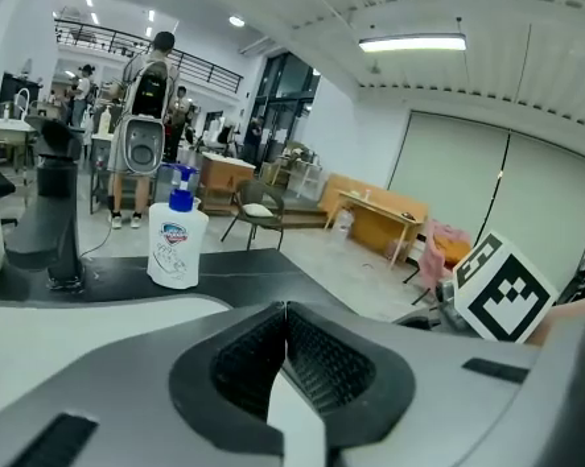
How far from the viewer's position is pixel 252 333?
0.083m

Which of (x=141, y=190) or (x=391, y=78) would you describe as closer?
(x=141, y=190)

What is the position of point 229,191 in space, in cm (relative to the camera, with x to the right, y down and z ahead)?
(-83.1, -53.5, 249.1)

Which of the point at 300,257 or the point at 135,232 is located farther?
the point at 300,257

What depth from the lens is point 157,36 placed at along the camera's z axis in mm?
927

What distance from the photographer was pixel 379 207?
2728mm

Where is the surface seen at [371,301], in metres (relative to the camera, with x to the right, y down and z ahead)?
(0.791, 0.694, 1.930)

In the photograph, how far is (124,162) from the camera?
1.256 metres

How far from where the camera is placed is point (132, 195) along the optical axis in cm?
173.3

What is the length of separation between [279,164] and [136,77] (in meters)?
3.539

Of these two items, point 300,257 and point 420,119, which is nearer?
point 300,257

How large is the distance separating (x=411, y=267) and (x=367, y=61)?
3437mm

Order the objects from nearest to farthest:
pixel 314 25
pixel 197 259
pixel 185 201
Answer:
pixel 185 201 → pixel 197 259 → pixel 314 25

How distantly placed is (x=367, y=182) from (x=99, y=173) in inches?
158.88

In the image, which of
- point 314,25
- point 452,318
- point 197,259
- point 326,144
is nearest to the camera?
point 452,318

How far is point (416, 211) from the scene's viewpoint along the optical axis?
2860mm

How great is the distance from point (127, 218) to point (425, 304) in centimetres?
339.7

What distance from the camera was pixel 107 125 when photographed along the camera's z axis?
53.78 inches

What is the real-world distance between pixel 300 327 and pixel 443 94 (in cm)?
411.2

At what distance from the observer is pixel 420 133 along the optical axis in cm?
291.8

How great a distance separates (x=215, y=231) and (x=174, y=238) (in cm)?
202.5

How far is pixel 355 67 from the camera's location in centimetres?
266.3

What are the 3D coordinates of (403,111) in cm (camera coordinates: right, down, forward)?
(202.9, -212.6, 292.0)
